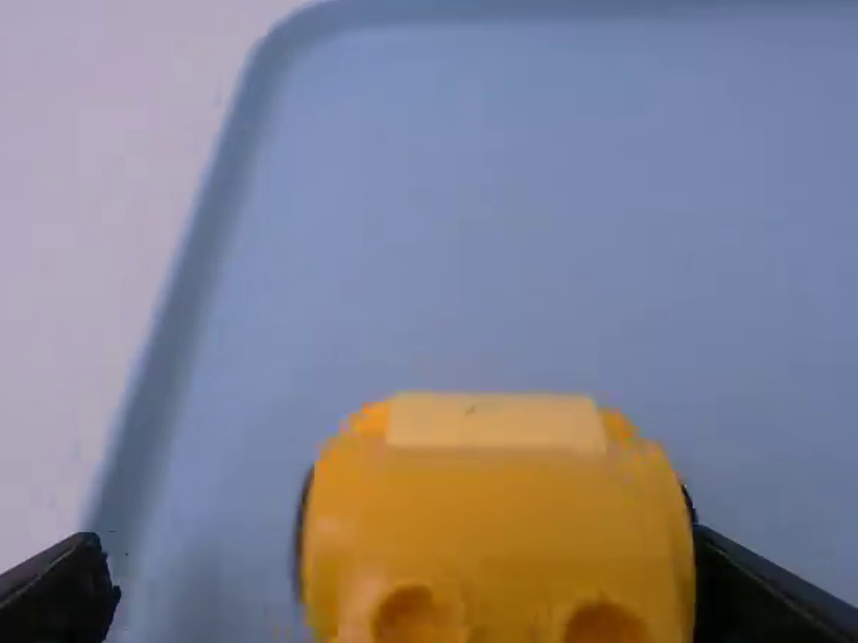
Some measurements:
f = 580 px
For the TCP to aim directly at the yellow taxi at (495, 534), the required in-plane correction is 1.3 centimeters to the right and 2.1 centimeters up.
